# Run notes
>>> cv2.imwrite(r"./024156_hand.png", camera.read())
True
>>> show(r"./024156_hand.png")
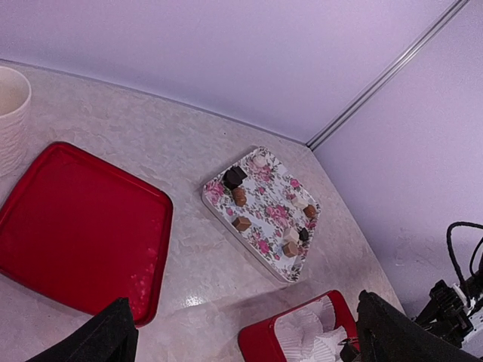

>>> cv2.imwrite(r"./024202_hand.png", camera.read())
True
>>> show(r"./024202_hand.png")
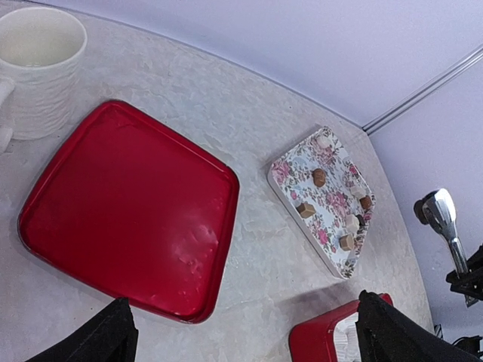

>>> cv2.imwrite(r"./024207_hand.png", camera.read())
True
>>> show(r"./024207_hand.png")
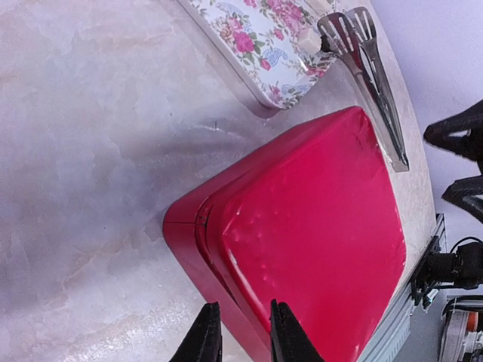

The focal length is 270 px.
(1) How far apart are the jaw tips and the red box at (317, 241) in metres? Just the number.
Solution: 0.075
